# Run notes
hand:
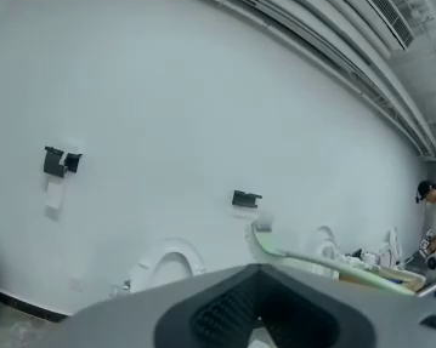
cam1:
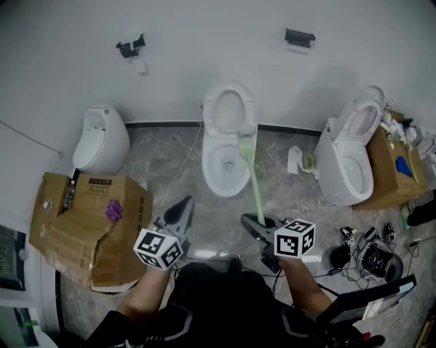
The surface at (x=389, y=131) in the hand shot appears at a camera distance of 6.6 feet.
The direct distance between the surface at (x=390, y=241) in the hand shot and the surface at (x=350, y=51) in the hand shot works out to 8.3 feet.
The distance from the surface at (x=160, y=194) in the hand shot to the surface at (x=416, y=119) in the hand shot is 11.0 feet.
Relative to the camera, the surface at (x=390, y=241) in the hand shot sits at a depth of 5.8 feet.
